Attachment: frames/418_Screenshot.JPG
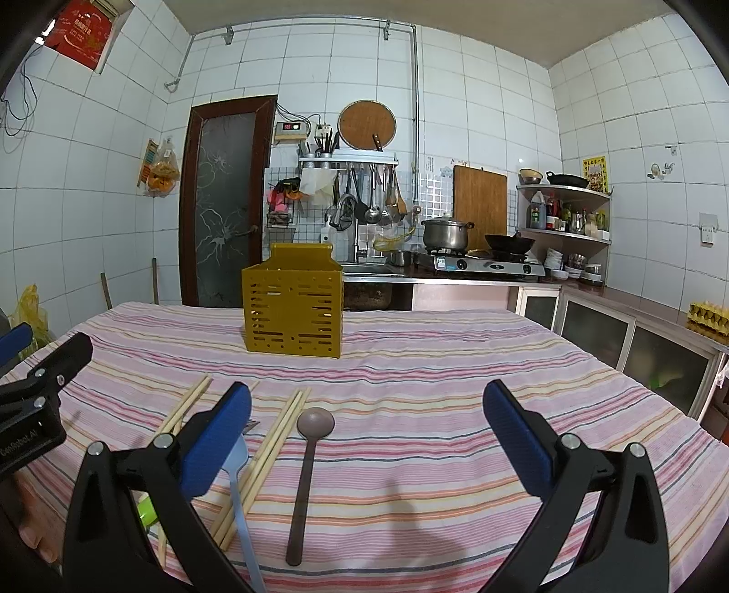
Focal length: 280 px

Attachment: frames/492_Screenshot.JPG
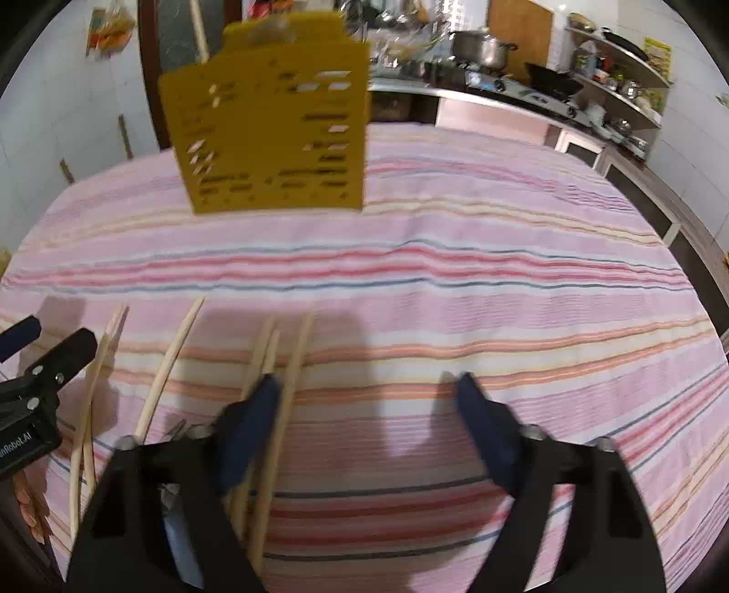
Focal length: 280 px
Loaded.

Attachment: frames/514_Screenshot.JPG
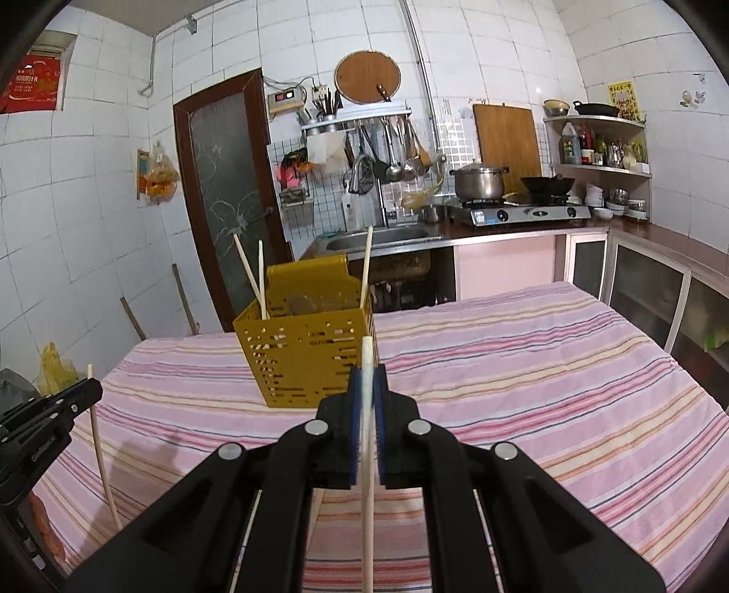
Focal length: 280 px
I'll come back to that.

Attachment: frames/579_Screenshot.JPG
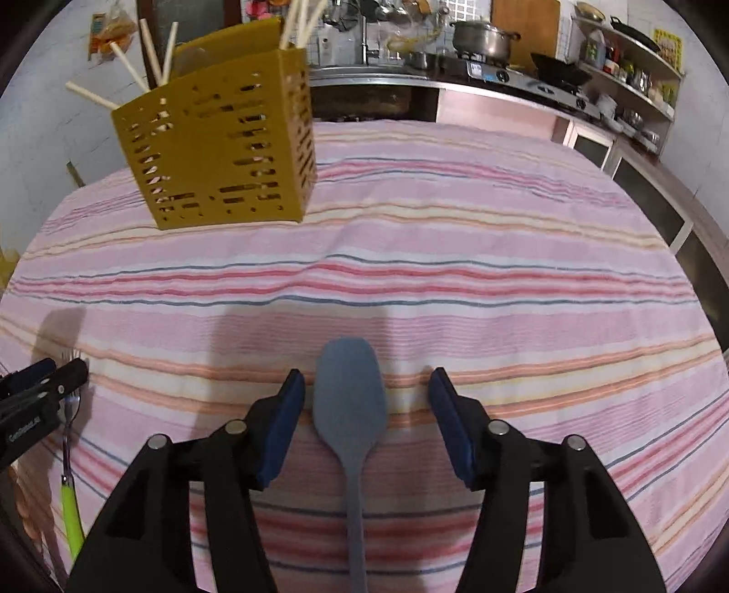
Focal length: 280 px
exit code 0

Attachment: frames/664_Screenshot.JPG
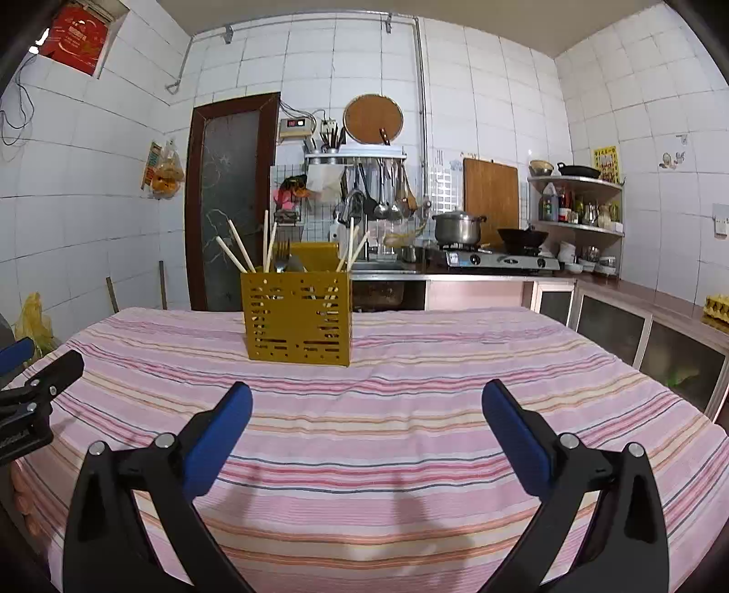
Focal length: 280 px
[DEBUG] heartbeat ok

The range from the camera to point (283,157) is 1.52 m.
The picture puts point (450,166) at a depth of 1.61 m.
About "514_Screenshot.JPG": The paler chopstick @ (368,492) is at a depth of 0.10 m.
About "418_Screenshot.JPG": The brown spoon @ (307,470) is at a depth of 0.19 m.
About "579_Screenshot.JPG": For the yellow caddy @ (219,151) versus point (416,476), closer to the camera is point (416,476).
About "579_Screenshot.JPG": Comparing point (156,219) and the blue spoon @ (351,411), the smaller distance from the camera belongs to the blue spoon @ (351,411).
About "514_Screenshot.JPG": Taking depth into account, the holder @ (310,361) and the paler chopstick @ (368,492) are 0.21 m apart.
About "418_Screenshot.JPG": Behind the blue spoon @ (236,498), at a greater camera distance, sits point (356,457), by 0.06 m.
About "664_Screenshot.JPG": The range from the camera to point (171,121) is 1.36 m.
